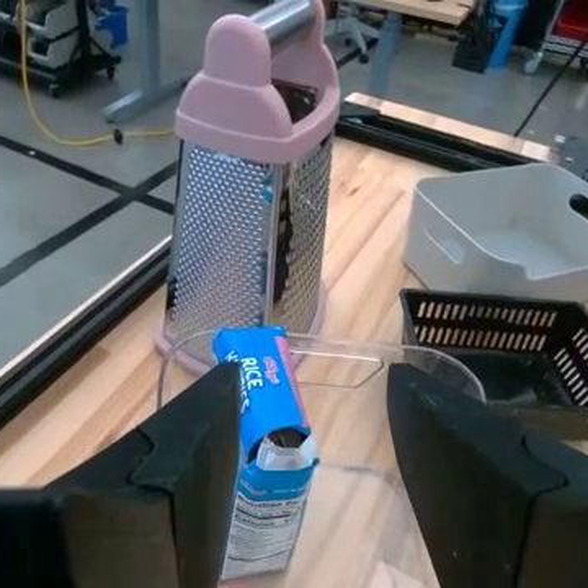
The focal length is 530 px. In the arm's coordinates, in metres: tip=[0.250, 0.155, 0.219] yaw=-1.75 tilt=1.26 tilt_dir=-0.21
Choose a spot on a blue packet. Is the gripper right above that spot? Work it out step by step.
Blue packet: at (268, 433)
Spot straight below the gripper: below the picture
Offset right in the picture ≈ -0.003 m
Offset up in the picture ≈ 0.061 m
Picture right, in the arm's axes = (cos(yaw), sin(yaw)) = (cos(-1.75), sin(-1.75)) = (-0.178, -0.984)
Picture up, in the arm's axes = (-sin(yaw), cos(yaw)) = (0.984, -0.178)
Move = offset right × picture right + offset up × picture up = -0.003 × (-0.178, -0.984) + 0.061 × (0.984, -0.178) = (0.061, -0.008) m
New position = tip + move = (0.250, 0.155) + (0.061, -0.008) = (0.311, 0.147) m
Length of the move = √(0.061² + (-0.008)²) = 0.062 m
Lined up (within 0.02 m)? 0.062 ≥ 0.02, so no
